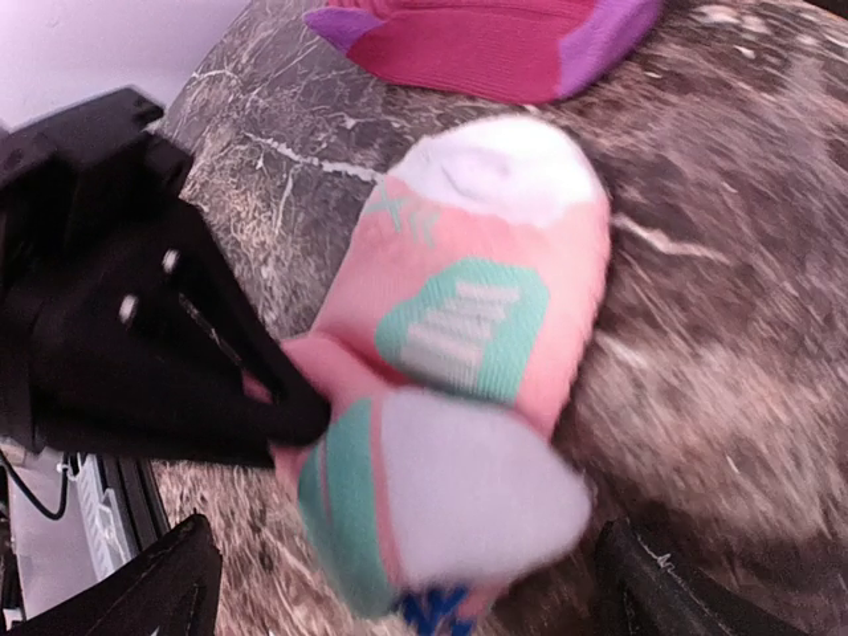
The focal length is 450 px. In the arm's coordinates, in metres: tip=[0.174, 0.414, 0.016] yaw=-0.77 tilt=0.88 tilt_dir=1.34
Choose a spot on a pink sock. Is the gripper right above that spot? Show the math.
Pink sock: pixel (520, 52)
Going straight down, the gripper lands at: (413, 548)
Gap right in the image ≈ 0.030 m
Gap up in the image ≈ 0.163 m
Image right, in the arm's axes = (cos(yaw), sin(yaw)) = (cos(-0.77), sin(-0.77)) = (0.718, -0.696)
Image up, in the arm's axes = (-sin(yaw), cos(yaw)) = (0.696, 0.718)
Move = gap right × image right + gap up × image up = 0.030 × (0.718, -0.696) + 0.163 × (0.696, 0.718) = (0.135, 0.096) m
New position = tip + move = (0.174, 0.414) + (0.135, 0.096) = (0.309, 0.510) m
Length of the move = √(0.135² + 0.096²) = 0.166 m
Lined up (within 0.02 m)? 0.166 ≥ 0.02, so no
